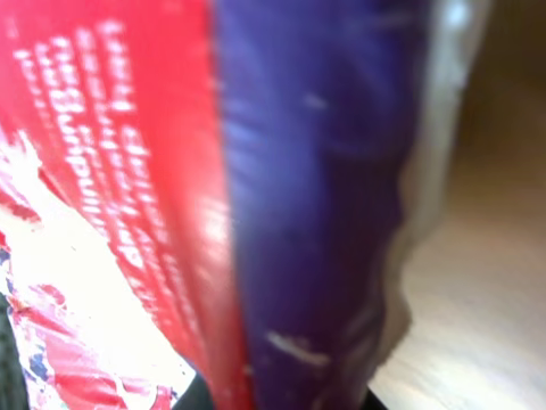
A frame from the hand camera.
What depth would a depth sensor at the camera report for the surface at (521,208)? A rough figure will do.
Its depth is about 15 cm.
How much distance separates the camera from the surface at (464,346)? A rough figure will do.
Looks like 17 cm.
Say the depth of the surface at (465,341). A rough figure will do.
17 cm from the camera.
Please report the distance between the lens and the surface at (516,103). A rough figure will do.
The surface at (516,103) sits about 15 cm away.
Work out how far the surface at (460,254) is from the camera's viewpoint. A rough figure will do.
Depth: 17 cm.
